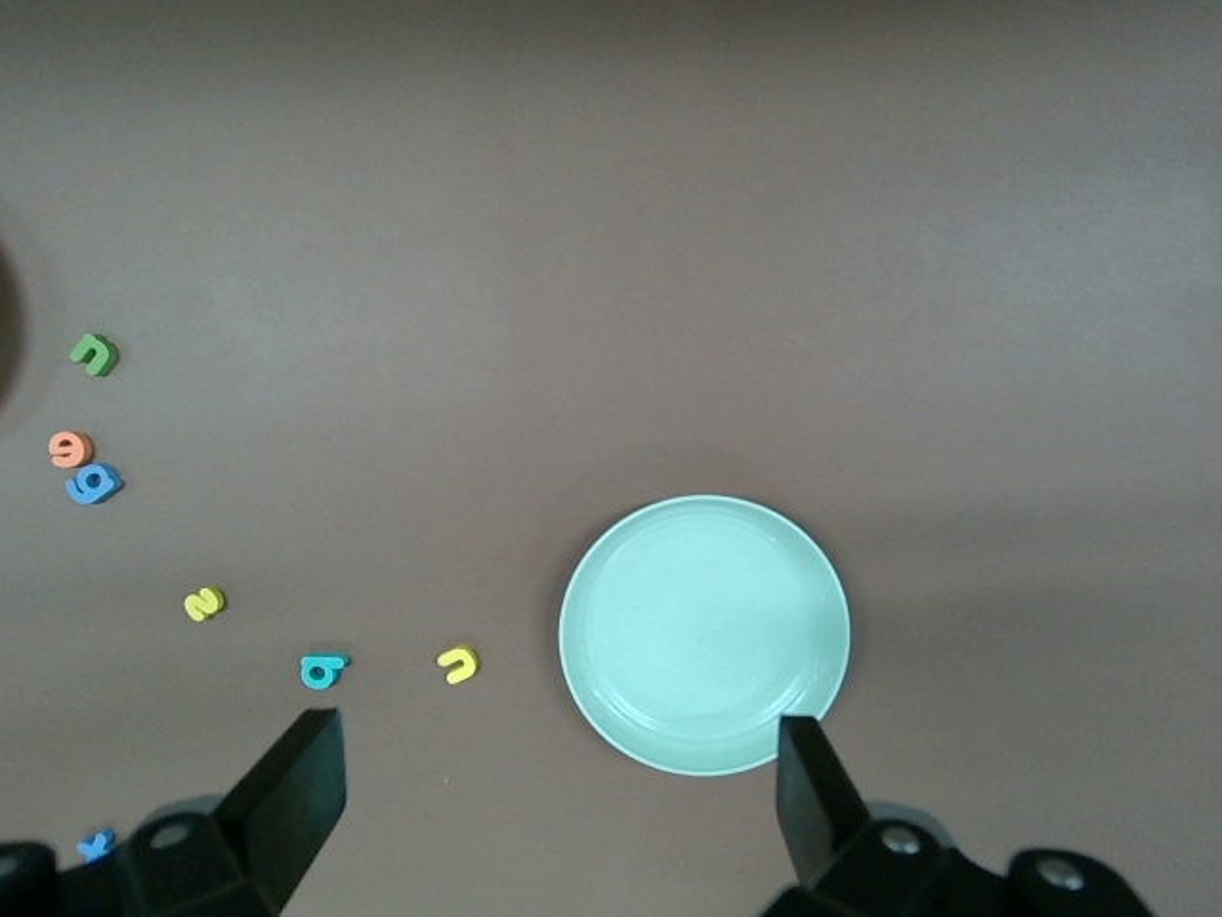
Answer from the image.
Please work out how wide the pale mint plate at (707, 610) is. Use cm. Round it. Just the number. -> 20
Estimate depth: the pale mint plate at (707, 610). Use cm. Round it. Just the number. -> 52
